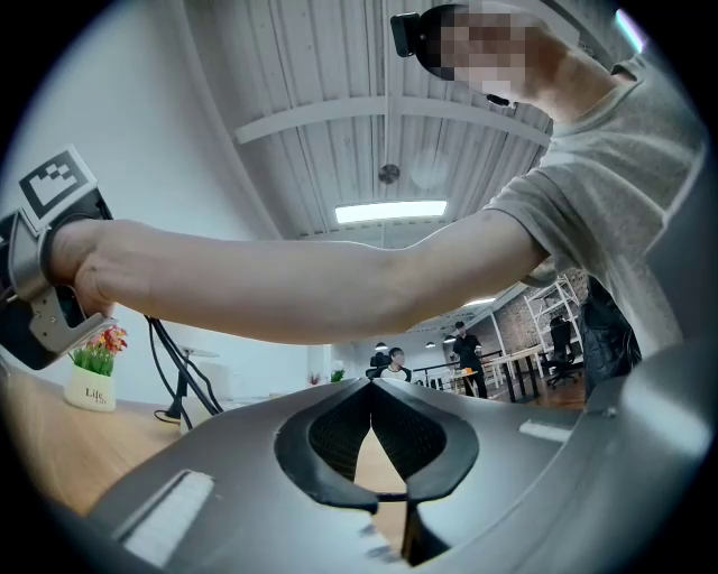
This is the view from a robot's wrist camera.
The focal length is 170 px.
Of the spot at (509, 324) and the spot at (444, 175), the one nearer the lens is the spot at (444, 175).
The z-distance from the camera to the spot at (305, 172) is 1.49 m.
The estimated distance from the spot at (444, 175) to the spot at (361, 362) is 3.63 m.
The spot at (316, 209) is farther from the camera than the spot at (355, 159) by 0.43 m.
